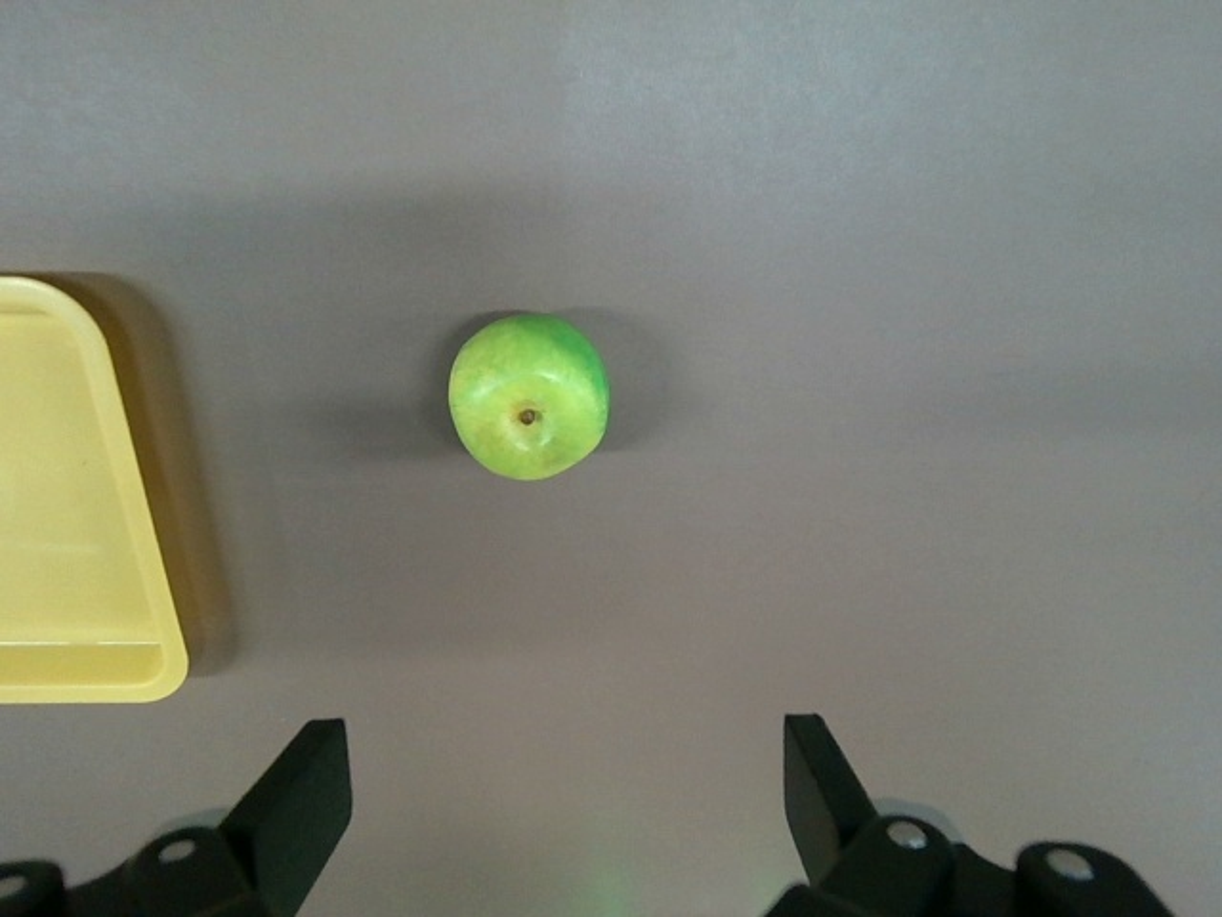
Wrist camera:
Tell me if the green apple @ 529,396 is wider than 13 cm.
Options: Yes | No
No
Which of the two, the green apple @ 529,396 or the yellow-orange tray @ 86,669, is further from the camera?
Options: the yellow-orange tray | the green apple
the yellow-orange tray
